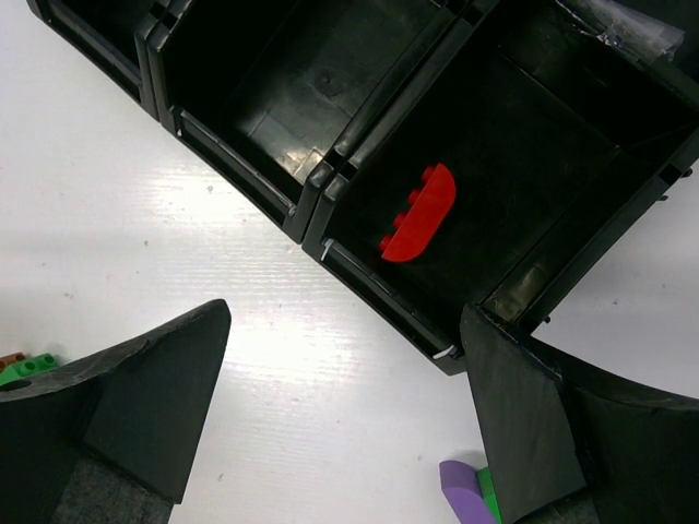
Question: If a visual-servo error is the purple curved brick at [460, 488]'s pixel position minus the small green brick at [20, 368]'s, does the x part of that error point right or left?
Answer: right

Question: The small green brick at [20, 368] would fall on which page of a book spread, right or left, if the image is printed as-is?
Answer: left

